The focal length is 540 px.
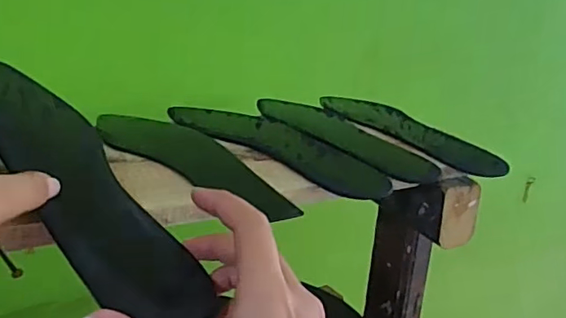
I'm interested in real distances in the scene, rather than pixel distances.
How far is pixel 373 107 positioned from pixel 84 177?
1.134ft

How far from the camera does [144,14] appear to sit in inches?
32.80

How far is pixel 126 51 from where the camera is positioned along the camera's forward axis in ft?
2.724

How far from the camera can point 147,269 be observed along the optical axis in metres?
0.262

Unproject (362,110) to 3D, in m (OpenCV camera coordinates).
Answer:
(0.082, -0.050, 0.557)

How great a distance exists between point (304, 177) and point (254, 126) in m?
0.106

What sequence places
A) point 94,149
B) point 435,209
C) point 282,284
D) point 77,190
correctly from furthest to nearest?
point 435,209 → point 94,149 → point 77,190 → point 282,284

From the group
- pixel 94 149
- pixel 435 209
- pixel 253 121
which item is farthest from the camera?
pixel 253 121

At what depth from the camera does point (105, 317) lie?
0.731 feet

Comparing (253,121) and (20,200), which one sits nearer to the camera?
(20,200)

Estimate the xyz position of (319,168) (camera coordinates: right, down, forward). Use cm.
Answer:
(2.6, 0.7, 38.3)

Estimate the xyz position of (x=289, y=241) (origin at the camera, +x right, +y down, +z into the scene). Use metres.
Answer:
(0.009, 0.116, 0.758)

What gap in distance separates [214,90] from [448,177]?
0.491 meters

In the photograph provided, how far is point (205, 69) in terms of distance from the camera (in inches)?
33.51

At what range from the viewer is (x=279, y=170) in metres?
0.380

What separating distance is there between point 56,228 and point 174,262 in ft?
0.193

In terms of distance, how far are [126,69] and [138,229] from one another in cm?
59.8

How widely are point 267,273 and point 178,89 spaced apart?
0.662 m

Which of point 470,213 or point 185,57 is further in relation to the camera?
point 185,57

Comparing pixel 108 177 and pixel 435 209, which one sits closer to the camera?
pixel 108 177

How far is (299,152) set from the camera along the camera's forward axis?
41.0 centimetres

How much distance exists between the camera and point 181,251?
282 mm

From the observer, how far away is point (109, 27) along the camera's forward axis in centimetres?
81.6
